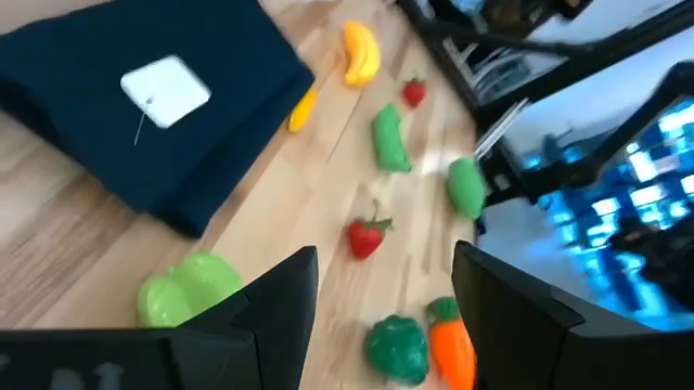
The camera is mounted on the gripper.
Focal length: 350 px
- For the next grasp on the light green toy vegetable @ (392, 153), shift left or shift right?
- Right.
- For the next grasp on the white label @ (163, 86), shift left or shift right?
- Left.
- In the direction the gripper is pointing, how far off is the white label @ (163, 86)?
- Approx. 5.1 in.
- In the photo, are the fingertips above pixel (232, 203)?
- No.
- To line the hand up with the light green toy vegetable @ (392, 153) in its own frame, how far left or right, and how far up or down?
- Right by 1.3 in; down by 1.1 in.
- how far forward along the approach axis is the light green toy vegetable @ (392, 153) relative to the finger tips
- Approx. 11.0 in.
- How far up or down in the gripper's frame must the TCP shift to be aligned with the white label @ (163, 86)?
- Up by 1.9 in.
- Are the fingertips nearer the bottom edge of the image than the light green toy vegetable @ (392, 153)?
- Yes.
